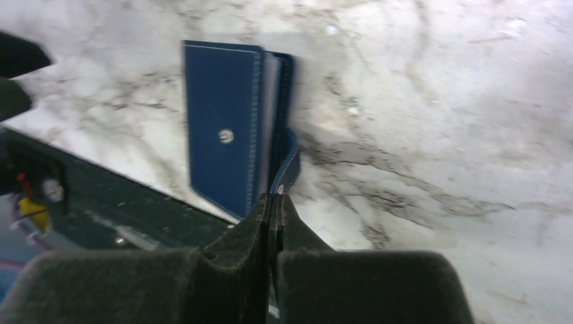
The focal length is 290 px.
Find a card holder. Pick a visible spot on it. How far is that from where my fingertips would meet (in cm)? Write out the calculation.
Where the fingertips would meet: pixel (275, 200), depth ≈ 14.9 cm
Card holder: pixel (239, 75), depth ≈ 15.3 cm
Forward = object depth - fingertip depth = 15.3 - 14.9 = 0.4 cm
Right of the fingertips ≈ -1.9 cm
Down from the fingertips ≈ -6.4 cm
Straight-line distance = sqrt(forward^2 + right^2 + down^2) = sqrt(0.4^2 + (-1.9)^2 + (-6.4)^2) = 6.7 cm
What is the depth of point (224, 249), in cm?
7.8
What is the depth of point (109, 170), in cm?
28.8
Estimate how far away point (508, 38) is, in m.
0.129
